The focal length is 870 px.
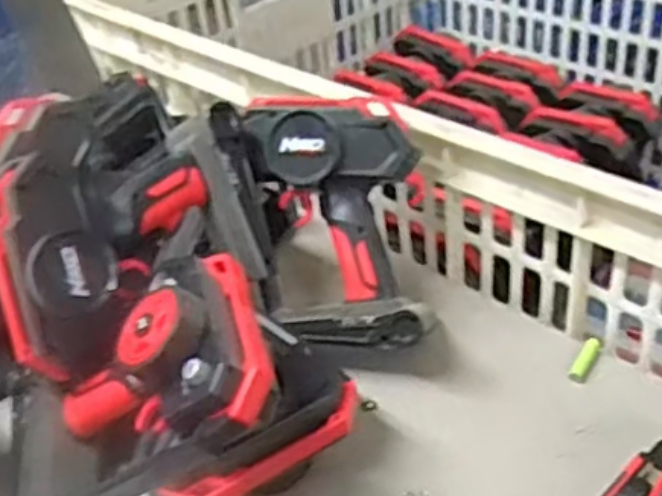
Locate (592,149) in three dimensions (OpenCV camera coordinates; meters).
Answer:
(0.343, -0.129, 1.128)

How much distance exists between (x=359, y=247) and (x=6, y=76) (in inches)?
61.87

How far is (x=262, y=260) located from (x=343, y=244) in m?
0.07

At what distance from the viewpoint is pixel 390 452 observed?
0.61 metres

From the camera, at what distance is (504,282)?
0.73 metres

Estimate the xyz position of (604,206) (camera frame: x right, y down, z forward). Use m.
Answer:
(0.196, -0.030, 0.615)

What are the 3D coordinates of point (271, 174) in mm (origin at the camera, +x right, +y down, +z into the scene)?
(-46, -57, 670)

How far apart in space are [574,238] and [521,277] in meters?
0.09

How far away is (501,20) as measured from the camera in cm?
134.6

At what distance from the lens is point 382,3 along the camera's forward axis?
1.39m

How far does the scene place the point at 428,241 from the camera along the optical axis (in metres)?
0.77

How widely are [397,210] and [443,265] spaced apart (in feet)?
0.22

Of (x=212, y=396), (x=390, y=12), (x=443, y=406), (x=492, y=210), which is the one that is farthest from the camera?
(x=390, y=12)

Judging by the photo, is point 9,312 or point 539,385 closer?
point 9,312

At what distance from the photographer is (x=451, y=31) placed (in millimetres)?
1408

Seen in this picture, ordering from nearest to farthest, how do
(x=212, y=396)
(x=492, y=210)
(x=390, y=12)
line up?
1. (x=212, y=396)
2. (x=492, y=210)
3. (x=390, y=12)

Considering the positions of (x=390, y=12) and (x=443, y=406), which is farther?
(x=390, y=12)

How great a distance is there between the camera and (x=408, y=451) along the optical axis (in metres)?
0.60

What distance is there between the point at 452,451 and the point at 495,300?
0.18 metres

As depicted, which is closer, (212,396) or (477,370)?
(212,396)

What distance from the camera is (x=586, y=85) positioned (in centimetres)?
126.4

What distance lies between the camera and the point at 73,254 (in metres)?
0.58

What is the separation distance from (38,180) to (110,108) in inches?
10.43
